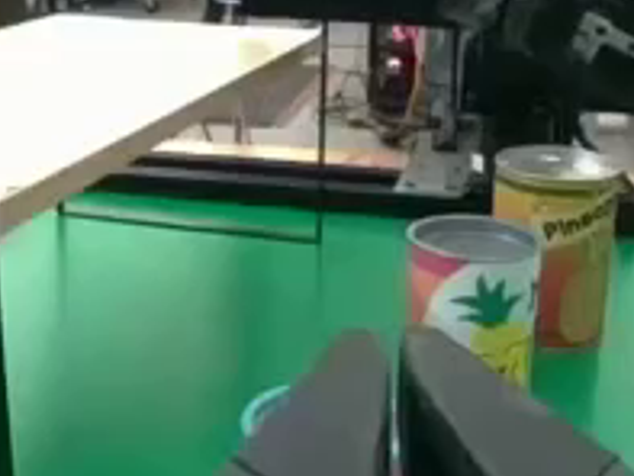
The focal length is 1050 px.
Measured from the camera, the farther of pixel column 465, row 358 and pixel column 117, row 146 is pixel column 117, row 146.
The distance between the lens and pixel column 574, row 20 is 0.578m.
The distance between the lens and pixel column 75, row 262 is 0.673m.
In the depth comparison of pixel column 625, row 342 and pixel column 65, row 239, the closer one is pixel column 625, row 342.
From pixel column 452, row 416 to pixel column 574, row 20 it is 0.529m.
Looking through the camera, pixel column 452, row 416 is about 0.084m away.
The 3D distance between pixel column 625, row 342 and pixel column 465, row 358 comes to 0.510m.
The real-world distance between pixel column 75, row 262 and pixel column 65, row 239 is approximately 0.042m.
